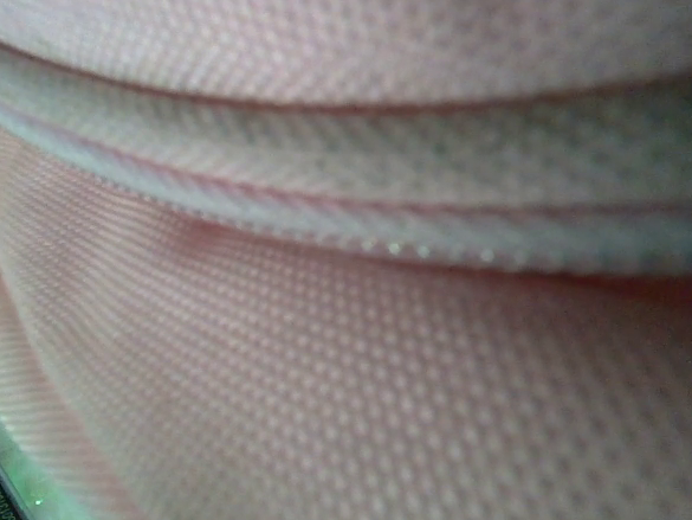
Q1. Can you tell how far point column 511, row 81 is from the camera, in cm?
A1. about 5.6 cm

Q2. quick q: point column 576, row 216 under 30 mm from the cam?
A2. no

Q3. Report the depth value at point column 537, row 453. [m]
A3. about 0.050 m

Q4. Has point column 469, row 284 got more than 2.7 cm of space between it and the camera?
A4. yes

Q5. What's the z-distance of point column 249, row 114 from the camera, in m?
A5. about 0.066 m

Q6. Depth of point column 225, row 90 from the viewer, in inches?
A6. about 2.6 in

